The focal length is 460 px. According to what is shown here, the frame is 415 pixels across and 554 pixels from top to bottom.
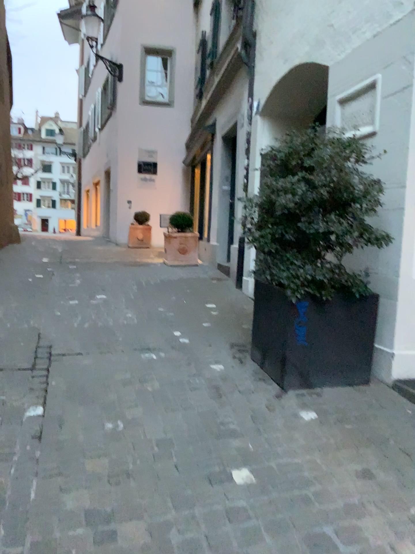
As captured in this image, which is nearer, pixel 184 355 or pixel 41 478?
pixel 41 478

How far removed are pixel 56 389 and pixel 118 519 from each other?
1.21 meters

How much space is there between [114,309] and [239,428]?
2.38 metres

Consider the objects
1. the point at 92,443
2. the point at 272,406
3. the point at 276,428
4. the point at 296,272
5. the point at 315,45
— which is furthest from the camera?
the point at 315,45

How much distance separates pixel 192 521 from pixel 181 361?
1606 millimetres

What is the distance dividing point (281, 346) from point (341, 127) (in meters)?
1.82

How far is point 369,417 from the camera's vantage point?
248cm

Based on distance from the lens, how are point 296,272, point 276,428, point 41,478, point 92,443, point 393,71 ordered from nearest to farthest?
point 41,478, point 92,443, point 276,428, point 296,272, point 393,71

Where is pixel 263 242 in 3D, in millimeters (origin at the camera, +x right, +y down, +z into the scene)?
(367, -183, 2951)

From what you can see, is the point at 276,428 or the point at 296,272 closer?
the point at 276,428

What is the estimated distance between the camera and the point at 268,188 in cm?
289

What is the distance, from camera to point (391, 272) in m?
2.83

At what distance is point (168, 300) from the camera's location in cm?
481

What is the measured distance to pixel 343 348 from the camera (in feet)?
9.53

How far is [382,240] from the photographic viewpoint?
2734mm

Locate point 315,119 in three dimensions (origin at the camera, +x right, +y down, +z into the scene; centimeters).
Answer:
(91, -126, 381)

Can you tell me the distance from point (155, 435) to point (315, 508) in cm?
83

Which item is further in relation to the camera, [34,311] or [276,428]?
[34,311]

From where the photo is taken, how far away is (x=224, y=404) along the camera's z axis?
2.59 metres

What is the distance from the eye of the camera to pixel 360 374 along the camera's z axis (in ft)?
9.62

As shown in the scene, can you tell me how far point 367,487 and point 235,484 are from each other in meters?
0.55

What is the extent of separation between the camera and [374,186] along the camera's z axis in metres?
2.73

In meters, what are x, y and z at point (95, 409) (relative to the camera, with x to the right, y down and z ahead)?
(-0.60, 0.75, 2.49)
